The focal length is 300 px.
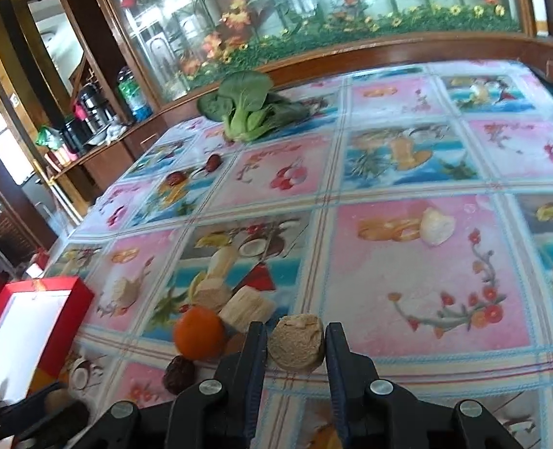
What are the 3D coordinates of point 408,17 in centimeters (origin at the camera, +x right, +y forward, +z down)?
(51.1, 91.5, -86.9)

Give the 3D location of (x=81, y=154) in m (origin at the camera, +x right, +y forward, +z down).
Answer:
(-1.172, 1.479, -0.446)

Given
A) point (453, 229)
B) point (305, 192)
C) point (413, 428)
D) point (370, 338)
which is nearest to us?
point (413, 428)

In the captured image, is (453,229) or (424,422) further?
(453,229)

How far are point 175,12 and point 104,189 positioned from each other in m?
1.113

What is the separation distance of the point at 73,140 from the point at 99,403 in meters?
1.759

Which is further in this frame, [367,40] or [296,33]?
[296,33]

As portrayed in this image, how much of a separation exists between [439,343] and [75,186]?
232.0 centimetres

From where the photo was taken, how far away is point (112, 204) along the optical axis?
0.460 meters

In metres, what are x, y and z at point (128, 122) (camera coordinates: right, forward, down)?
(-0.799, 1.411, -0.565)

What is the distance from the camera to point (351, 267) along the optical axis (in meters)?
0.190

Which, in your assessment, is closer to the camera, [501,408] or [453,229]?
[501,408]

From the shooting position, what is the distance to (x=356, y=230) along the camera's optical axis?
0.213 metres

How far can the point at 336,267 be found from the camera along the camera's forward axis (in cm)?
19.5

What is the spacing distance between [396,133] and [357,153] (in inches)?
2.34

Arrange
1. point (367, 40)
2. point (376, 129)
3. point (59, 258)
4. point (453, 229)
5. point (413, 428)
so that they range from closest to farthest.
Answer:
point (413, 428) → point (453, 229) → point (376, 129) → point (59, 258) → point (367, 40)

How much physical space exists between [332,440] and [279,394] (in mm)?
39

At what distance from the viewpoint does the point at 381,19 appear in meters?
0.953

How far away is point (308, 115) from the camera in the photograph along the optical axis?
431mm

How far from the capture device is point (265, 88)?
38.2 centimetres

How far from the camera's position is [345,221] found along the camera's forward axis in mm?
225

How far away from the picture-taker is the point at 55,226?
3.139 meters

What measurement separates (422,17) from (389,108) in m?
0.984
